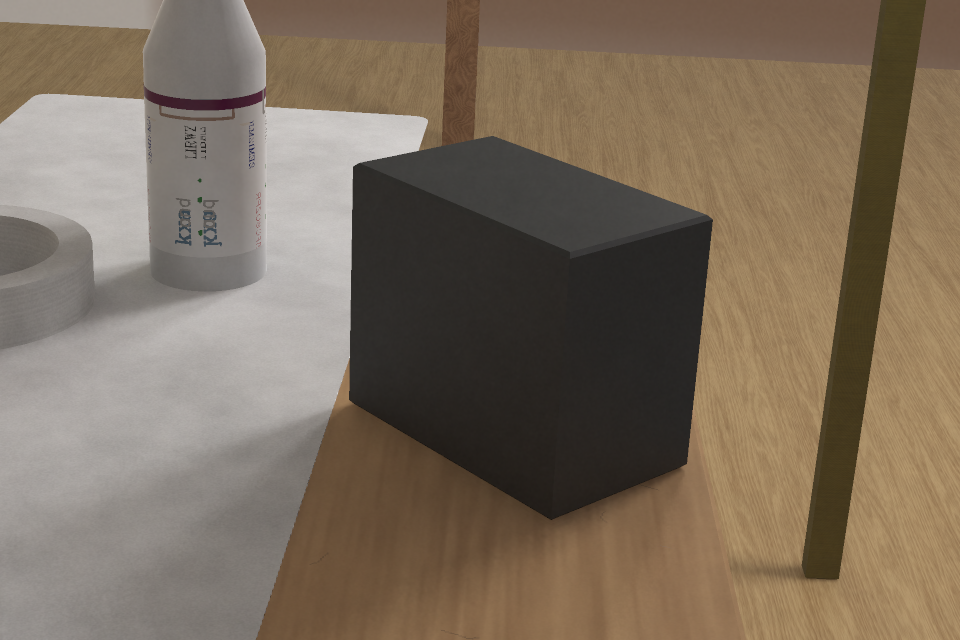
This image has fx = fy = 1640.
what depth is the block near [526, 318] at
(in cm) 50.2
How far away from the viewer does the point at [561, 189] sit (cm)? 53.7
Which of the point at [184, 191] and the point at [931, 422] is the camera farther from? point at [931, 422]
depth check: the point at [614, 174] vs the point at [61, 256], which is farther point at [614, 174]
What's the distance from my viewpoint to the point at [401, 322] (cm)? 55.2
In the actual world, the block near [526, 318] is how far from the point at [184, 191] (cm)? 21.4
